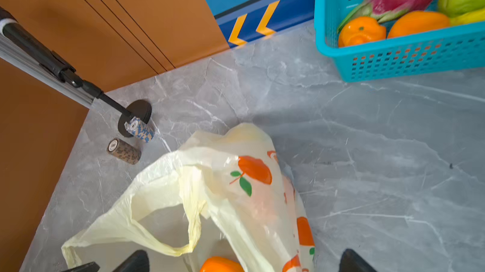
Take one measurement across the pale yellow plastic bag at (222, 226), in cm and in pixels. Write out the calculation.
Actual size ≈ 26.8 cm
Edge pixels: (89, 226), (309, 226)
Apparent size = 309 - 89 = 220 px
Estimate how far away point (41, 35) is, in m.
0.58
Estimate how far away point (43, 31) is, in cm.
57.0
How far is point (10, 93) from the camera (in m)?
0.60
